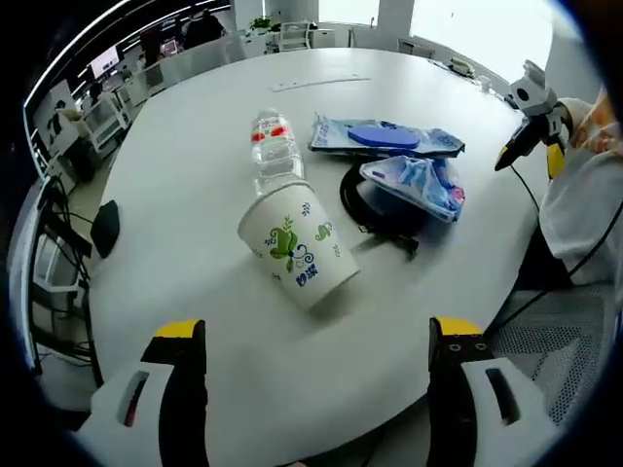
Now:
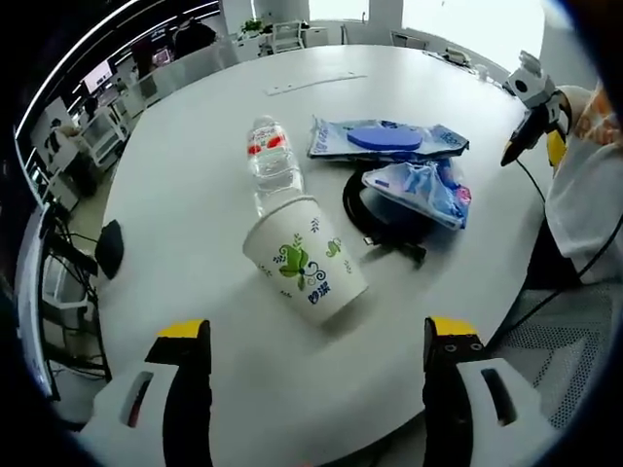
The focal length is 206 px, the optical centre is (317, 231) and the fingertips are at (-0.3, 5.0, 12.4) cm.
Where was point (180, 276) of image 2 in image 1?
[175, 258]
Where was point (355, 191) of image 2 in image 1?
[353, 183]
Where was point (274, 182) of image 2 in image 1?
[275, 169]
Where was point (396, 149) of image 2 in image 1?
[394, 146]
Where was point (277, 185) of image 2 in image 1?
[278, 172]
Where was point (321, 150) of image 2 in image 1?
[322, 143]
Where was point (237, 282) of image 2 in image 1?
[230, 265]
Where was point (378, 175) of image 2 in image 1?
[375, 168]
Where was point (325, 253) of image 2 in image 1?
[314, 236]
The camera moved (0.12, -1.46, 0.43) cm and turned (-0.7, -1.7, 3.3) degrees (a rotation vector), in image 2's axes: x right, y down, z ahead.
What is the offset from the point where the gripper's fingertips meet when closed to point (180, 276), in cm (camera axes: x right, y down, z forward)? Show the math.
In image 1: (175, 258)
Lens distortion: too large to triangulate
Depth ≈ 18.7 cm
Right of the camera ≈ -15.1 cm
Down from the camera ≈ 5.0 cm
From the fingertips = (right, down, depth) - fingertips = (-15.1, 5.0, 18.7) - (-0.3, 5.0, 12.4) = (-14.8, 0.0, 6.3) cm
Is that point where the fingertips would close? no
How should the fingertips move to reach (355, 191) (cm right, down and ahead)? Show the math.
In image 1: (353, 183)
Lens distortion: small
Corrected for the turn = (353, 183) rotated by (0.7, 1.7, -3.3) degrees = (357, 178)
Shift in y = 178 - 191 = -13 px
Pixels from centre = 178 - 231 = -53 px
Depth = (focal length · move down - pixels from centre · move ahead) / shift = (206 · (-1.46) - (-53) · 0.43) / (-13) = (-300.76 - (-22.79)) / (-13) = -277.97 / (-13) = 21.4 cm
Right of the camera ≈ 4.1 cm
Down from the camera ≈ -4.3 cm
From the fingertips = (right, down, depth) - fingertips = (4.1, -4.3, 21.4) - (-0.3, 5.0, 12.4) = (4.4, -9.3, 9.0) cm
Is that point where the fingertips would close? no
